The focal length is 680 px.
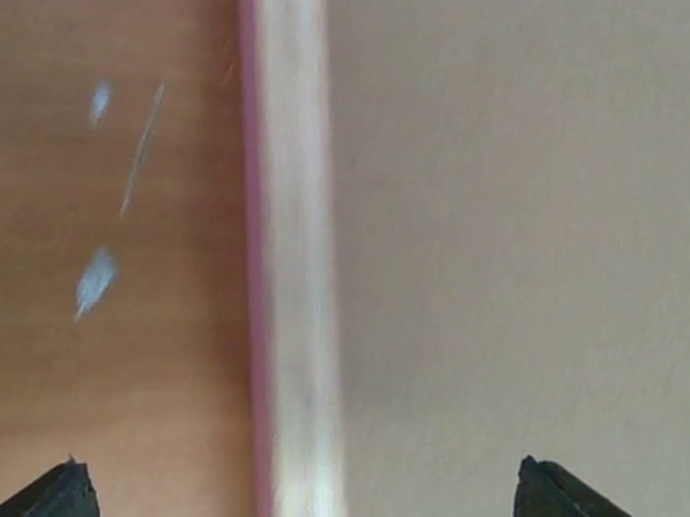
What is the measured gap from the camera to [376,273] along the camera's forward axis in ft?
0.54

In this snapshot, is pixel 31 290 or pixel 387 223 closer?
pixel 31 290

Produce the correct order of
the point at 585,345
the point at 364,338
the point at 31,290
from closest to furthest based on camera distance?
the point at 31,290 < the point at 364,338 < the point at 585,345

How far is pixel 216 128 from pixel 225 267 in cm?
3.2

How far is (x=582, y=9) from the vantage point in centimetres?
19.9

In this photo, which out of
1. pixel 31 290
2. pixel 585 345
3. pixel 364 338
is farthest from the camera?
pixel 585 345

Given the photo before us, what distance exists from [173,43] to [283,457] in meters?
0.10

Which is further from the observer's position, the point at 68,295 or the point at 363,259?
the point at 363,259

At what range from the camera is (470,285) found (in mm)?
174

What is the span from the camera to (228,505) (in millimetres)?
148

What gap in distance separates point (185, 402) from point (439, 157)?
3.39 inches

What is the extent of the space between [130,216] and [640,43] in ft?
0.52

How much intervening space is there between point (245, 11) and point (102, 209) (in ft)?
0.19

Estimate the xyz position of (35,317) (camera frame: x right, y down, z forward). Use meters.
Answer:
(-0.063, 0.012, 0.132)

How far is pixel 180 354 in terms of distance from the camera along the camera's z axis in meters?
0.14

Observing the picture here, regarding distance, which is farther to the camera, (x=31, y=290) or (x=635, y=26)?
(x=635, y=26)

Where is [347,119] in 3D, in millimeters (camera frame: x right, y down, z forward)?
(0, -33, 162)

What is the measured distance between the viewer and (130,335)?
0.14 m

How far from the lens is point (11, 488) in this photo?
0.419 feet

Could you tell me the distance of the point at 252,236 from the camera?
15.4 cm

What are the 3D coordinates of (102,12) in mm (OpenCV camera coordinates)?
(-52, -53, 142)

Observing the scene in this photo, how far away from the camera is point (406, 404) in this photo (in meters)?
0.16
